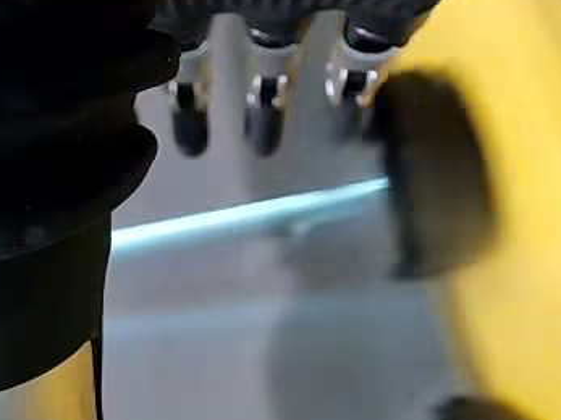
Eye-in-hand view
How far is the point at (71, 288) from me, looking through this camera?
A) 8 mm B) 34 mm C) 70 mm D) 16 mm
C)
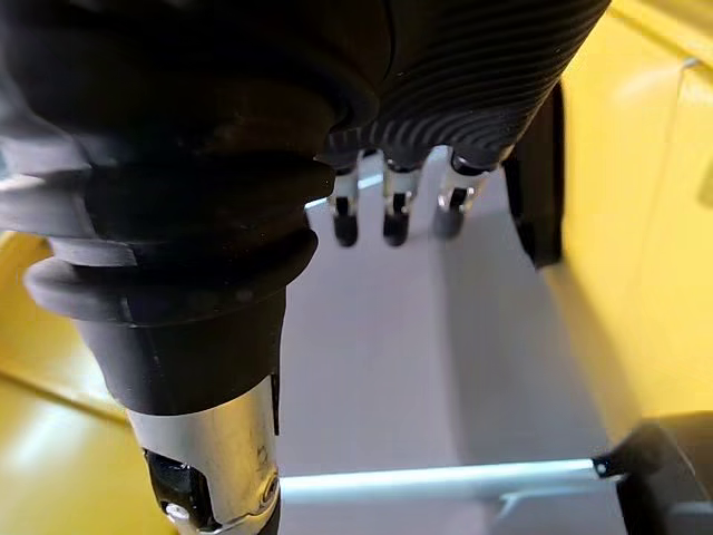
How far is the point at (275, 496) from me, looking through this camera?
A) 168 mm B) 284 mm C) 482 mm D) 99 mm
D)
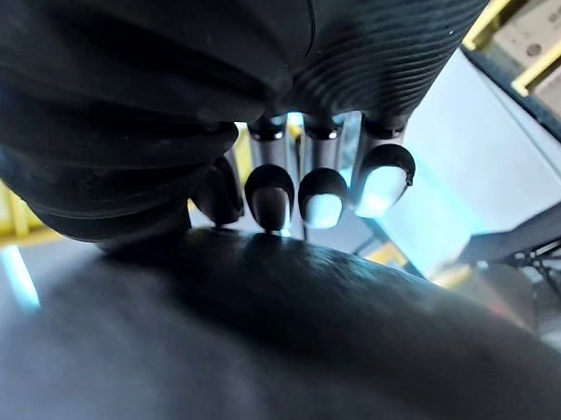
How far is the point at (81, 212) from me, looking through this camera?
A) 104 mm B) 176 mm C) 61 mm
C)
